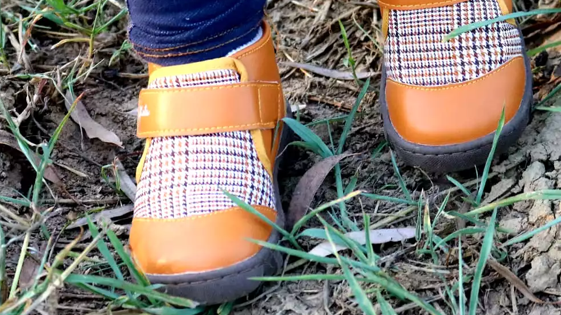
[INFO] the dark rubber sole @ (236, 272) observed depth: 524 mm.
[INFO] the tan leather boot @ (455, 69) z distance from camera: 568 mm.
[INFO] the spot at pixel (450, 218) z distance from camera: 558 mm.
[INFO] point-to-point distance the plaid fabric panel @ (431, 28)–the spot at pixel (528, 147): 82 mm.
[INFO] depth to the pair of tan boots @ (412, 107): 568 mm.
[INFO] the plaid fabric panel @ (431, 28) distance from viewpoint: 574 mm.
[INFO] less depth (the spot at pixel (346, 2) vs the spot at pixel (528, 147)): The spot at pixel (528, 147).
